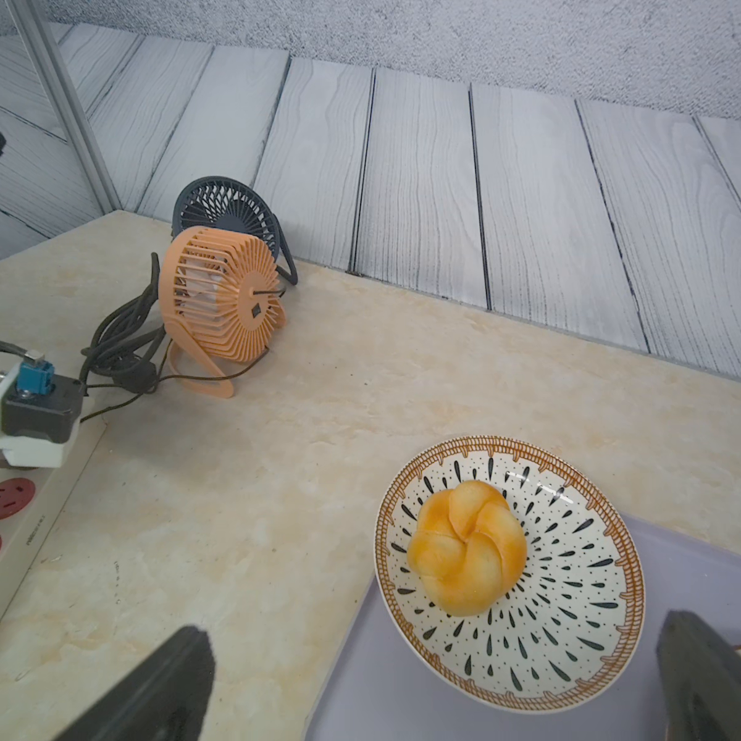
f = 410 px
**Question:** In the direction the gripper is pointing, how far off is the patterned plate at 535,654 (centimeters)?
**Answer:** 12.0

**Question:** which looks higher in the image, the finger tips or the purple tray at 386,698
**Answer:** the finger tips

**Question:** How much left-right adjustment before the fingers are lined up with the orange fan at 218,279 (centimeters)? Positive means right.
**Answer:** -19.0

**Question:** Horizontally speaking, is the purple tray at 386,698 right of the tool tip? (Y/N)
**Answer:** N

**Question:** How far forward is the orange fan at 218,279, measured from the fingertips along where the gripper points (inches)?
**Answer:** 13.4

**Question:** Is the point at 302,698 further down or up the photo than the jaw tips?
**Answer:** down

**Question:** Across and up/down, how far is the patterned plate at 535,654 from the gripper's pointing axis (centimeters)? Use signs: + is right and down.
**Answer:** [8.1, 18.7]

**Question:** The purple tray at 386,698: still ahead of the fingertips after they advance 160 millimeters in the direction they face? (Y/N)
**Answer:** N

